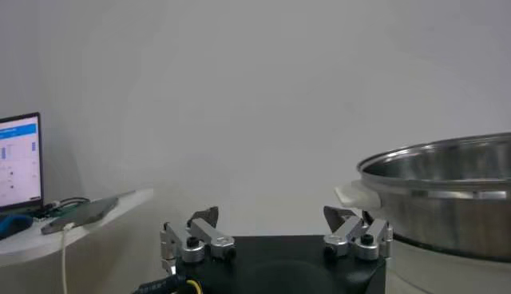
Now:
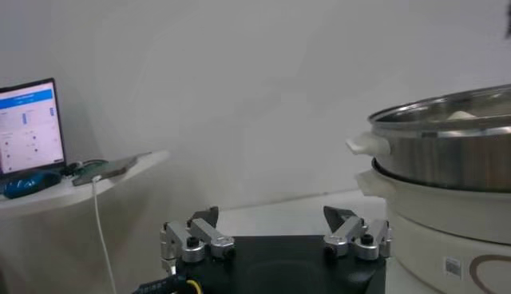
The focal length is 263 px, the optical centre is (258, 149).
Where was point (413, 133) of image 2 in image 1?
[403, 189]
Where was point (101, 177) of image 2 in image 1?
[73, 225]
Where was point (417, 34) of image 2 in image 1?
[403, 78]
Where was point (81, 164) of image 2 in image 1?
[58, 204]
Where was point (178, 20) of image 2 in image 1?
[170, 58]
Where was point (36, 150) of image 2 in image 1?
[12, 187]
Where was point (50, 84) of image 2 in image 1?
[35, 118]
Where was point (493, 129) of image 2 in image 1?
[487, 192]
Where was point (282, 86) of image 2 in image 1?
[272, 125]
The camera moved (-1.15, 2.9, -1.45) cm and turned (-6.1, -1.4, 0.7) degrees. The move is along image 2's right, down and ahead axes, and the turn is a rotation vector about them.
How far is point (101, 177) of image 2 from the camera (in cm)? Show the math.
Same point in image 1: (73, 225)
Lens distortion: small
Without the rotation = (73, 225) rotated by (6.1, 1.4, -0.7) degrees = (88, 197)
Disparity in y = 197 - 177 = 20 px
Pixels from centre = 197 - 149 = 48 px
Depth = (focal length * move down - pixels from centre * move ahead) / disparity = (263 * 2.9 - 48 * (-1.45)) / 20 = (762.7 - (-69.6)) / 20 = 832.3 / 20 = 41.6 cm
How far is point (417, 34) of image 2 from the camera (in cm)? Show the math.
Same point in image 1: (403, 78)
Lens distortion: small
Without the rotation = (403, 78) rotated by (6.1, 1.4, -0.7) degrees = (416, 44)
Disparity in y = 44 - 34 = 10 px
Pixels from centre = 44 - 149 = -105 px
Depth = (focal length * move down - pixels from centre * move ahead) / disparity = (263 * 2.9 - (-105) * (-1.45)) / 10 = (762.7 - 152.25) / 10 = 610.45 / 10 = 61.0 cm
